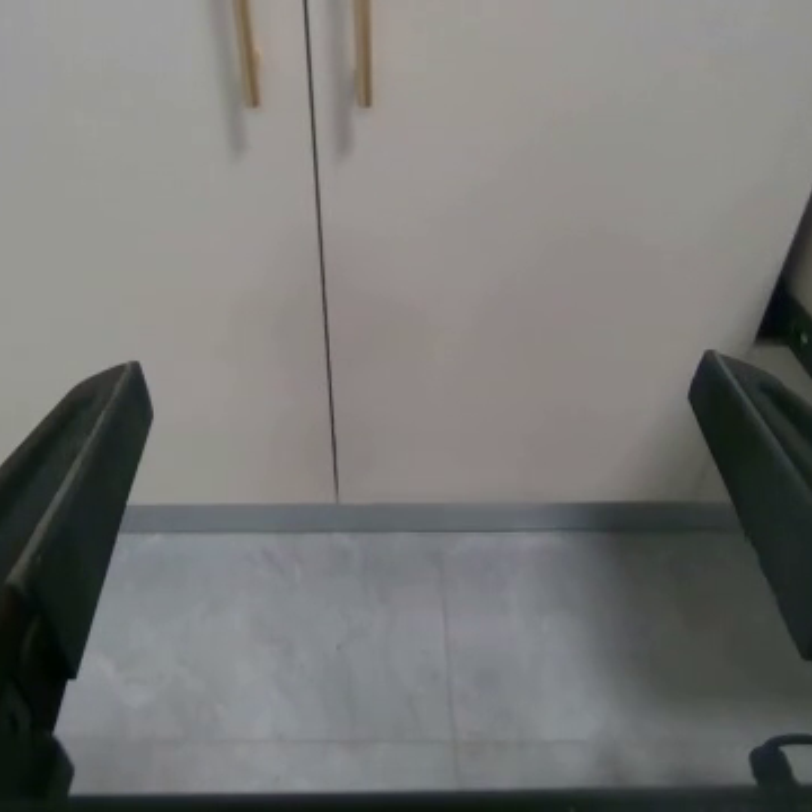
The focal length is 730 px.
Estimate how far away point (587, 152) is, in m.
0.584
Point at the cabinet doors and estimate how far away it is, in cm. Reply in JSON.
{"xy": [553, 226], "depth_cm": 62.8}
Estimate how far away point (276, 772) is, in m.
0.749
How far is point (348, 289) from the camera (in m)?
0.668
